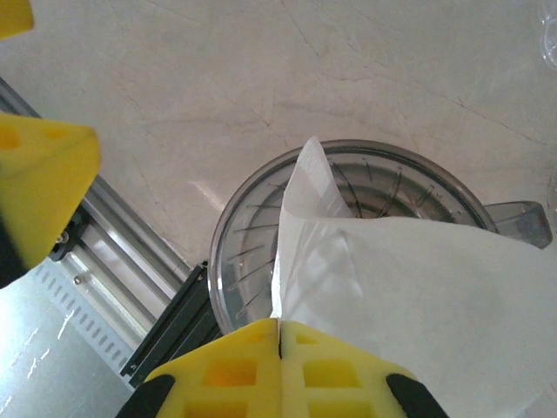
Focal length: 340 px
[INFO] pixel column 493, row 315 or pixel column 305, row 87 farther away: pixel column 305, row 87
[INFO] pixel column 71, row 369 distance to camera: 15.4 in
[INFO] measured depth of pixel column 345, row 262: 4.7 in
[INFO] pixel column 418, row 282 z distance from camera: 4.6 in
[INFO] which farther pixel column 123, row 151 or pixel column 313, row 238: pixel column 123, row 151
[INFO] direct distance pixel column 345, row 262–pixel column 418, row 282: 1.0 in
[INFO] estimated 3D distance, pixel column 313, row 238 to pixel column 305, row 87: 7.7 in
